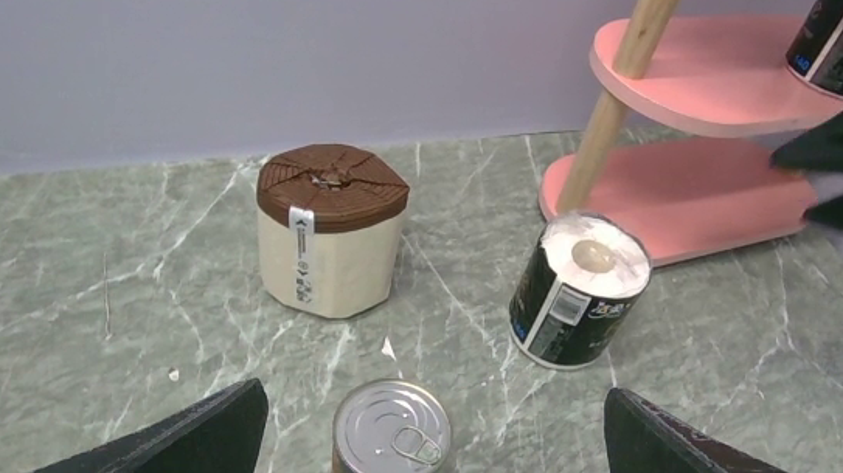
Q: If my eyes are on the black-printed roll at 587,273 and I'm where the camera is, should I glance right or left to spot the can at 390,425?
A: left
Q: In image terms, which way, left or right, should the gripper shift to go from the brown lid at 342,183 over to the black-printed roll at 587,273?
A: right
